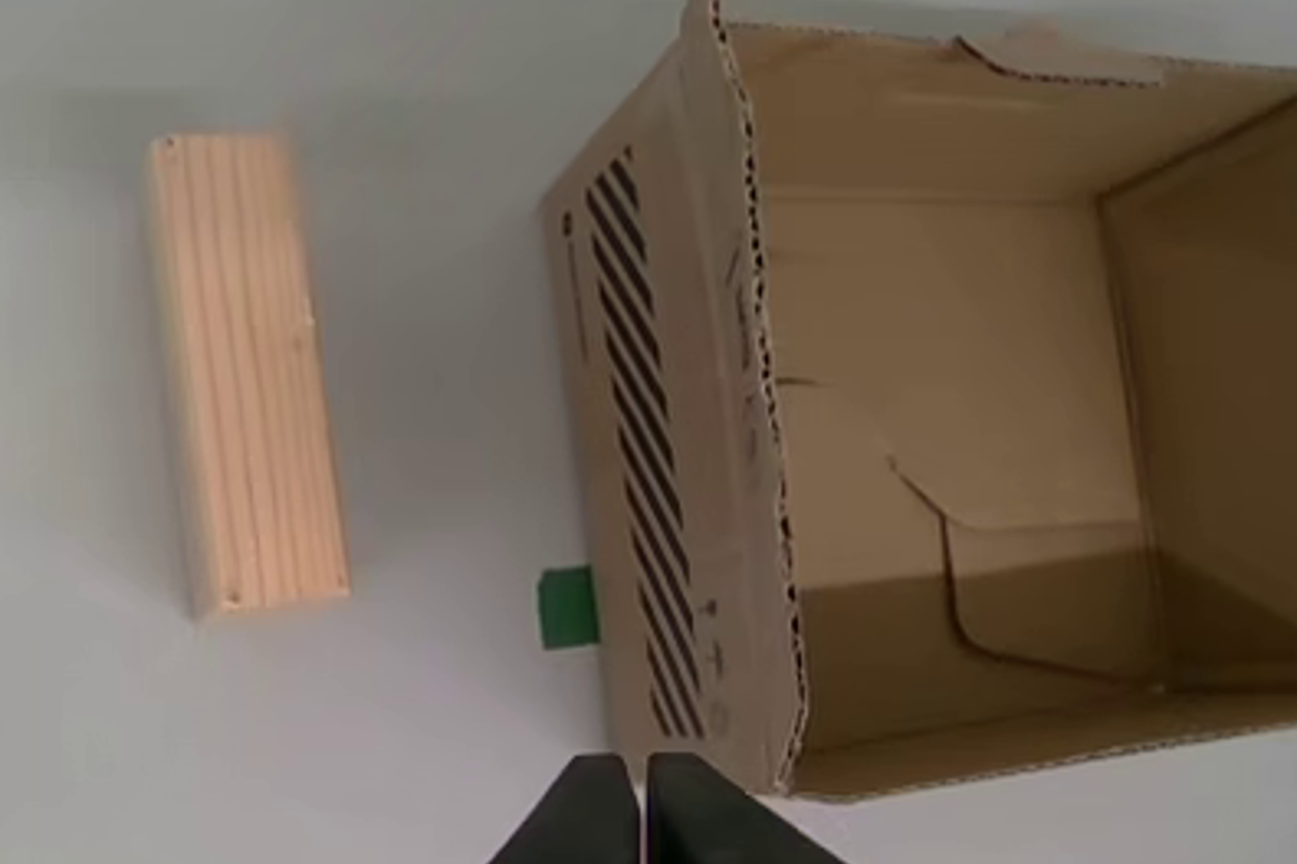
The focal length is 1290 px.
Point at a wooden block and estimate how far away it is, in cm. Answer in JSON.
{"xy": [231, 254], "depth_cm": 33.6}
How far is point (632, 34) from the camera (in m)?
0.45
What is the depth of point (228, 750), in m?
0.38
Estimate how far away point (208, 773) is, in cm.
38.2
